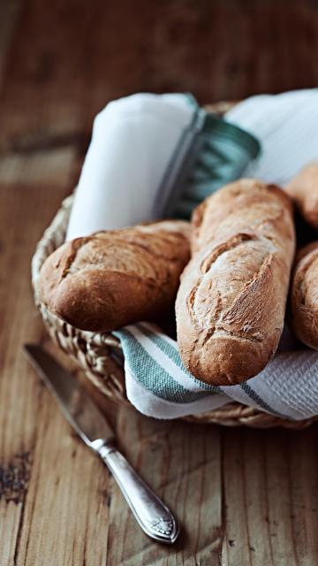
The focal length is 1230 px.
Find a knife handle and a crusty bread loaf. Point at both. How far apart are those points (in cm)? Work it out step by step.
Knife handle: at (140, 497), depth ≈ 93.2 cm
Crusty bread loaf: at (236, 282), depth ≈ 87.8 cm
Gap across the image ≈ 17.6 cm
Depth gap = 93.2 - 87.8 = 5.4 cm
Straight-line distance = sqrt(gap across the image^2 + depth gap^2) = sqrt(17.6^2 + 5.4^2) = 18.4 cm
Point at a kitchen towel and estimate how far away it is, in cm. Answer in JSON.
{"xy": [155, 162], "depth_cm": 109.6}
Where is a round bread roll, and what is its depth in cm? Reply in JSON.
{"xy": [116, 275], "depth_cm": 92.7}
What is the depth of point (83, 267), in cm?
92.9
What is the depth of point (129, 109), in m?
1.083
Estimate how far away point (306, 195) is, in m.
1.002
